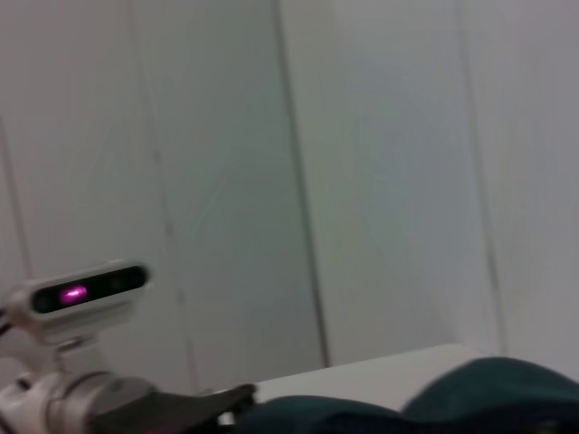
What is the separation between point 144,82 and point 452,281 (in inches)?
33.57

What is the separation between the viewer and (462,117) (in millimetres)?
735

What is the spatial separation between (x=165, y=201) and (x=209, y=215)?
11.1 cm

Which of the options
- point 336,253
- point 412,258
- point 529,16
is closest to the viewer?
point 529,16

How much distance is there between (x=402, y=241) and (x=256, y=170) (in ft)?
1.705

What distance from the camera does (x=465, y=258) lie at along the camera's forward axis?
0.798 m

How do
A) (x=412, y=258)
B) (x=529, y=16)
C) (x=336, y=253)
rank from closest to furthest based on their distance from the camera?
(x=529, y=16) → (x=412, y=258) → (x=336, y=253)

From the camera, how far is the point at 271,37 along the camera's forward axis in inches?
51.89

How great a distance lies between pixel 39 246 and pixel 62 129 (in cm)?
28.1

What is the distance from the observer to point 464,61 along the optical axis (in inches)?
27.84

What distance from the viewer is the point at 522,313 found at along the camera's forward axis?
716 millimetres

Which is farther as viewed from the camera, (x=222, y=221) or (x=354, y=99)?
(x=222, y=221)

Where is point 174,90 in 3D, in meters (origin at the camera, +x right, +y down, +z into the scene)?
(-0.287, -0.303, 1.300)

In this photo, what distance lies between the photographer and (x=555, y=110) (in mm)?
596

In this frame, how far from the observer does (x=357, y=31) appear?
919 mm

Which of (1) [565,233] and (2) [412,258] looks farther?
(2) [412,258]

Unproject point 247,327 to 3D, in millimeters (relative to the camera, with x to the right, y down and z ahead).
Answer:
(-124, 279, 1405)

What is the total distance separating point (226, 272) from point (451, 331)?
2.159 ft

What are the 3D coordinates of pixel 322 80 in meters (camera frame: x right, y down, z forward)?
(0.052, -0.272, 1.073)

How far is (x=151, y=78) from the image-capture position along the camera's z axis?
1.290m

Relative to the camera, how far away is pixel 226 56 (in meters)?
1.308

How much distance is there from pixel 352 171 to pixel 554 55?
495mm

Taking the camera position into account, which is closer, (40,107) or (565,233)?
(565,233)
